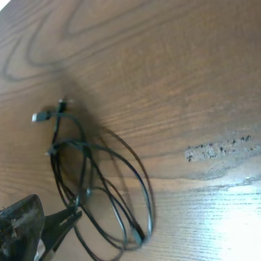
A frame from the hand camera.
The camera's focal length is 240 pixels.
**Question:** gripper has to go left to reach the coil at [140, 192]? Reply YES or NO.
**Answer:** YES.

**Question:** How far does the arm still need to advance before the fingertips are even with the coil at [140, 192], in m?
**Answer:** 0.182

